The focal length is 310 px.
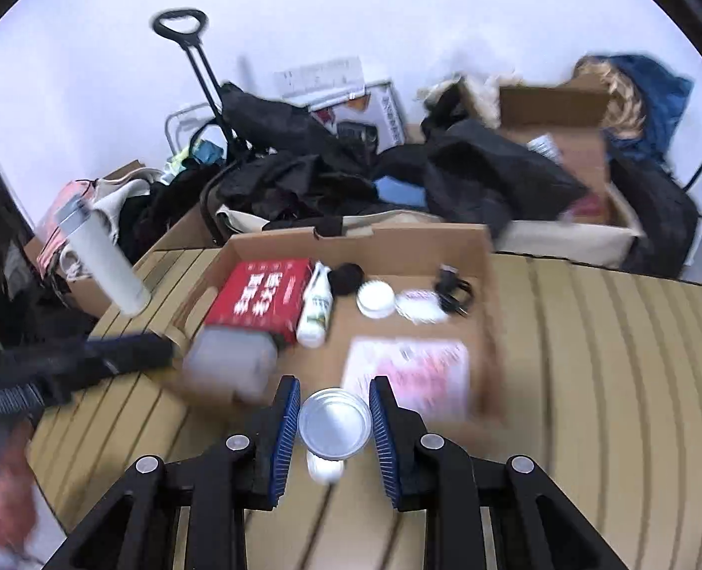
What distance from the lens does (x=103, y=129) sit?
867mm

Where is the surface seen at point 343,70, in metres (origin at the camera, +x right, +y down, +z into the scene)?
(-0.011, -0.568, 0.665)

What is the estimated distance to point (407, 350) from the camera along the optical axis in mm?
254

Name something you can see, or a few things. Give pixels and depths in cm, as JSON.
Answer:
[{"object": "white cylindrical bottle", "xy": [105, 266], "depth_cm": 34.4}]

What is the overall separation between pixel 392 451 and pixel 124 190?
770 mm

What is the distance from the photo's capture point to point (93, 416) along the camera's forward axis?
27.7 cm

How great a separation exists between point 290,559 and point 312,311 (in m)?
0.228

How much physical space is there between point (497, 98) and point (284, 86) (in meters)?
0.622

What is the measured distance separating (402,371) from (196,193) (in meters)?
0.647

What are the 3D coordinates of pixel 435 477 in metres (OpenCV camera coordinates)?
(0.021, 0.047, 0.062)

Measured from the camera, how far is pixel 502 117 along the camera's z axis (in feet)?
1.228

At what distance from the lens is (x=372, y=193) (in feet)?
1.674

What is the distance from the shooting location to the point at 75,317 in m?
0.575

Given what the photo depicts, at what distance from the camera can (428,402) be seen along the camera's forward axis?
8.61 inches

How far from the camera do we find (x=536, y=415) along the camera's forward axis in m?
0.206

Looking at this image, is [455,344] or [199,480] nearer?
[199,480]

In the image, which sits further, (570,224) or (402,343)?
(570,224)
